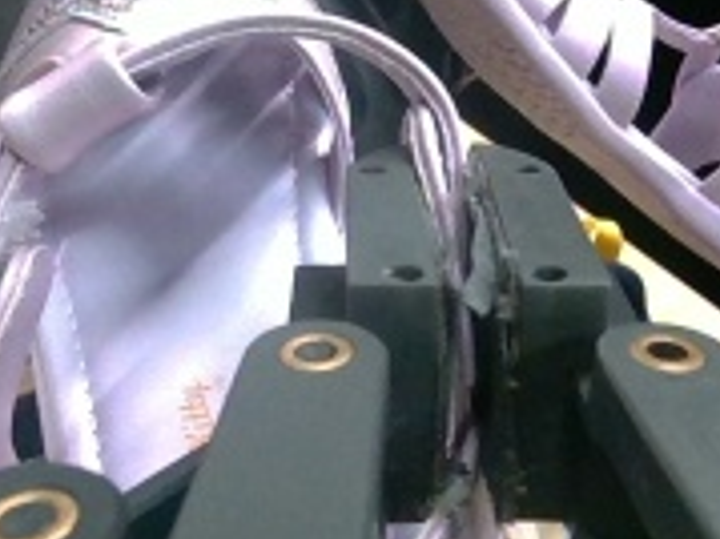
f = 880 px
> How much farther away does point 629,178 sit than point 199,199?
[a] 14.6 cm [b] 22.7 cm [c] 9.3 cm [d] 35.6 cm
[a] 14.6 cm
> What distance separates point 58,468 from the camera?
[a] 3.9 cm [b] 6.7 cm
[b] 6.7 cm
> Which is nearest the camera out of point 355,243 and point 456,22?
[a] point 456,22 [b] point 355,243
[b] point 355,243
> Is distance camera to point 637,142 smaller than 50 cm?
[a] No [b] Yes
[b] Yes
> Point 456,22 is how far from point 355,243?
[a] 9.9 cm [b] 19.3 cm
[b] 19.3 cm
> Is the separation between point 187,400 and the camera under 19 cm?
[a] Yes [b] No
[a] Yes
